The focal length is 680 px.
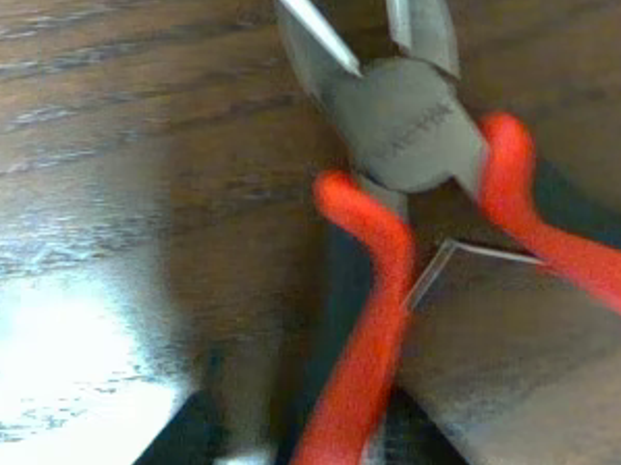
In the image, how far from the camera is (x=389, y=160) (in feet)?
0.268

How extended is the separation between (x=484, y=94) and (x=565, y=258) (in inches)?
0.90

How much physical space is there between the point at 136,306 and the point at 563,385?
0.202 ft

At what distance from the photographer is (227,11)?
0.082m

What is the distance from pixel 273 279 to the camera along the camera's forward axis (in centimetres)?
9.3

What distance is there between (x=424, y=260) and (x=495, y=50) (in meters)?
0.029

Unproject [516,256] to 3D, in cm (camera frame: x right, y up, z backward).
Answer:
(2.8, -0.3, -9.2)

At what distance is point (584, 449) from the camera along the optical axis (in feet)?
0.332

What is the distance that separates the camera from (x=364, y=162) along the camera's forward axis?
0.083m

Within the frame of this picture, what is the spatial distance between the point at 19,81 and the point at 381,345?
0.058 metres

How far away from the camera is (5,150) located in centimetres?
8.8

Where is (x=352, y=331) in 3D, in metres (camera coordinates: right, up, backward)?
(0.006, -0.013, -0.093)

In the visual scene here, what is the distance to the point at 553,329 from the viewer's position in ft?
0.313

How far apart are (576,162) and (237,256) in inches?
1.83

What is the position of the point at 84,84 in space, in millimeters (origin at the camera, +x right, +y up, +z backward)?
(-29, 19, -85)

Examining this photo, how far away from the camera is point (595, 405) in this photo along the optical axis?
9.9cm

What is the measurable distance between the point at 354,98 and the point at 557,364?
4.8 cm

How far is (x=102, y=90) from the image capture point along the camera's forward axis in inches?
3.35
